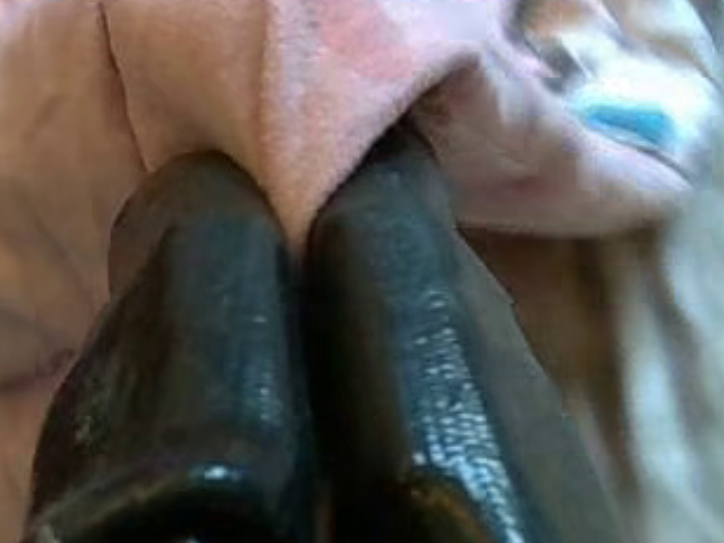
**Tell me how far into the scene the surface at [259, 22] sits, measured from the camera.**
7.8 centimeters.

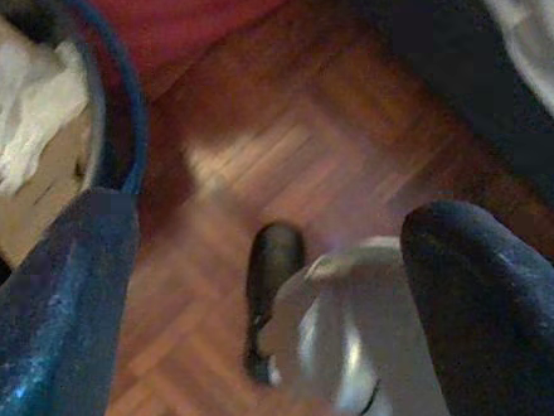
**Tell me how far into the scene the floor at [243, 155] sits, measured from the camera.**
63.3 centimeters.

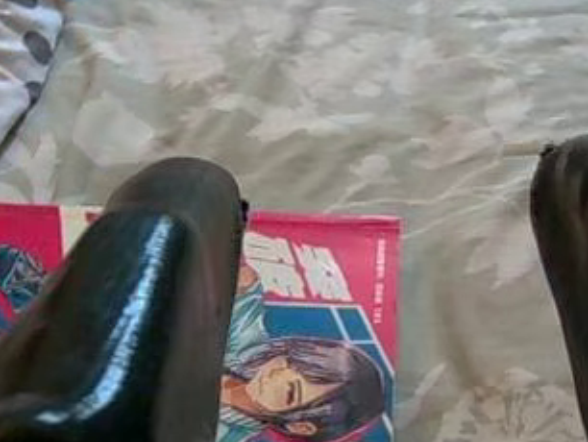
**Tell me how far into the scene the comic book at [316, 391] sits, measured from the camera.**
28.3 centimeters.

